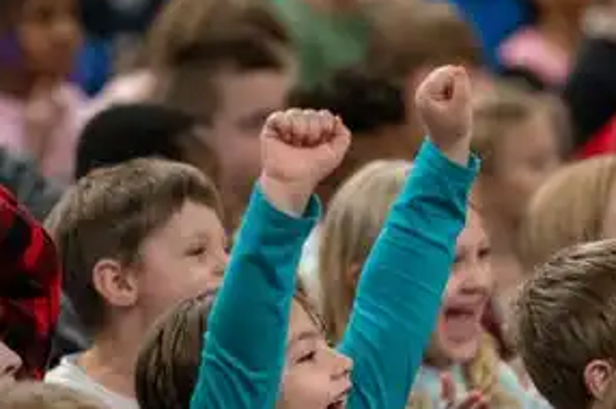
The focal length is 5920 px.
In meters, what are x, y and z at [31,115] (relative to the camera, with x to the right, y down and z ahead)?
(-0.76, -0.24, 16.24)

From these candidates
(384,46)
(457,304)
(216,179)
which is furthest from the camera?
(384,46)

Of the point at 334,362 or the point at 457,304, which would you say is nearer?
the point at 334,362

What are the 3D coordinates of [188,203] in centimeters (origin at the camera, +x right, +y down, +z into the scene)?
(-21, 0, 1020)

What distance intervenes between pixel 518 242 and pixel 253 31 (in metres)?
1.69

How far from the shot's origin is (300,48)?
18484 mm

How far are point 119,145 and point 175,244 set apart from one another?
2.49 m

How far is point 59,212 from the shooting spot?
34.2 ft

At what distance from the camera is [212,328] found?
8.44 m

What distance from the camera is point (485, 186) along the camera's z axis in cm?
1463

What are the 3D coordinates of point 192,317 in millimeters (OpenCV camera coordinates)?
(-174, 171, 8956)

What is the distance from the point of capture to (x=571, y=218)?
472 inches

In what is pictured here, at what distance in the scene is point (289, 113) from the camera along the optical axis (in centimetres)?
853

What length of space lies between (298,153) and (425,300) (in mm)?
1053

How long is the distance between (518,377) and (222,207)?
68cm

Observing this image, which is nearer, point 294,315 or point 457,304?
point 294,315

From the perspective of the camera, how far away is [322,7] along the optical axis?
1893 centimetres

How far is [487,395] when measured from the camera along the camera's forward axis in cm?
1074

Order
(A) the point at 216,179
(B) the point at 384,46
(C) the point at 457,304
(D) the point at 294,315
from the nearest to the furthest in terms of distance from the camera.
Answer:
1. (D) the point at 294,315
2. (C) the point at 457,304
3. (A) the point at 216,179
4. (B) the point at 384,46

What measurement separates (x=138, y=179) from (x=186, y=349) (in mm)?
1372

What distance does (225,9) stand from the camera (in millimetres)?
15295

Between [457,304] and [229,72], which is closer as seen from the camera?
[457,304]

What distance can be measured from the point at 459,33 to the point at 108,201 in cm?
628
